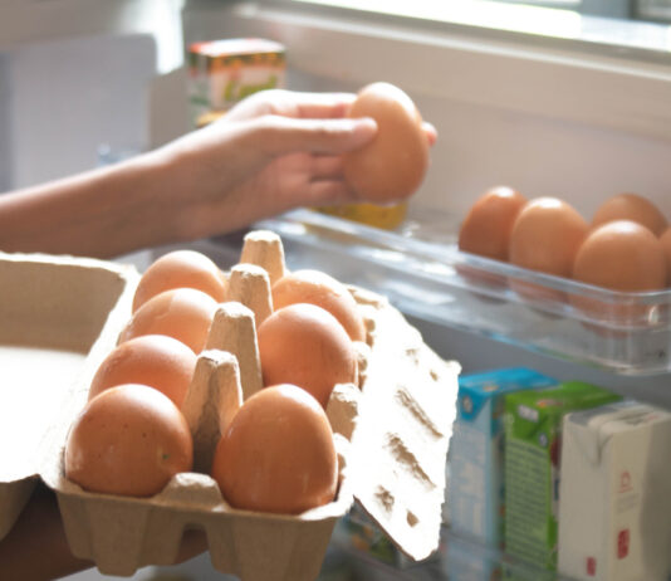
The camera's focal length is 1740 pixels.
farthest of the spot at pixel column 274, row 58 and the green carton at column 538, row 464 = spot at pixel column 274, row 58
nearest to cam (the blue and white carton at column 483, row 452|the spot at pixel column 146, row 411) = spot at pixel column 146, row 411
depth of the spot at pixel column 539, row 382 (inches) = 46.8
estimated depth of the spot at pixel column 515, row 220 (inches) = 45.6
